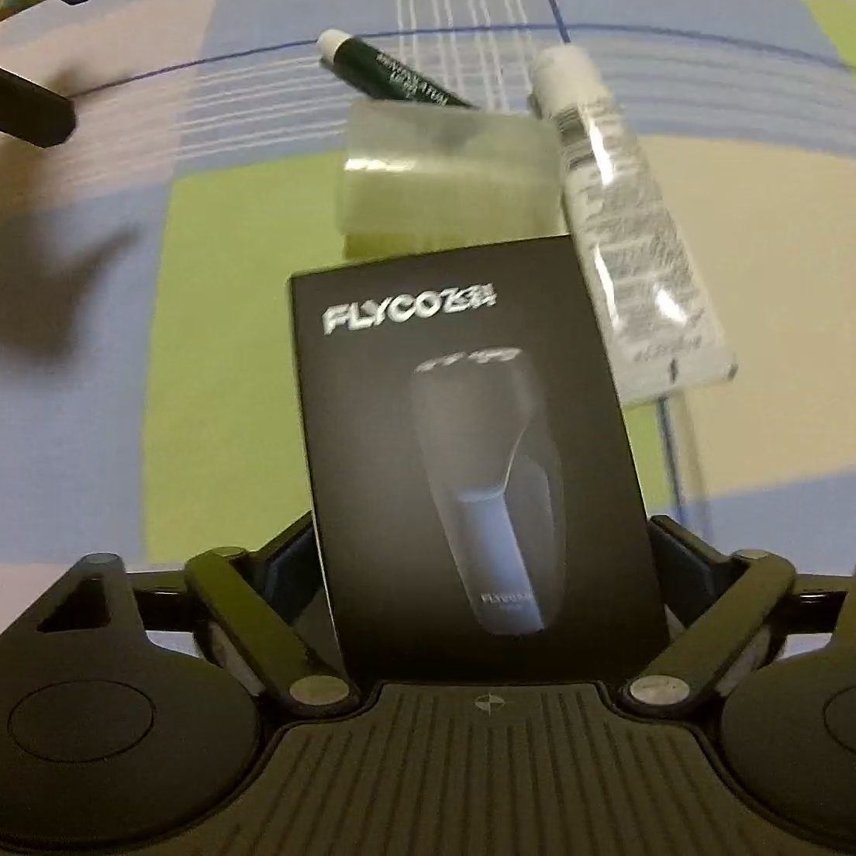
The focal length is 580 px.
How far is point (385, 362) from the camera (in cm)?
11.1
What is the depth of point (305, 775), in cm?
4.3
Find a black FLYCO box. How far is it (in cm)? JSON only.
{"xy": [483, 543], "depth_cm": 9.7}
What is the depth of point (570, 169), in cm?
17.5
